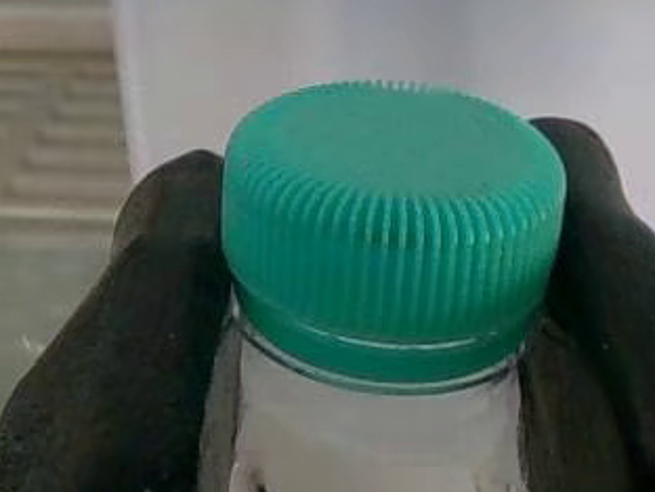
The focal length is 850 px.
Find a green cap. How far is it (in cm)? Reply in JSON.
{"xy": [391, 223], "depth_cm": 6.5}
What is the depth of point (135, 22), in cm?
25.3
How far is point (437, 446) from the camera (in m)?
0.076
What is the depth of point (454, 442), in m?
0.076
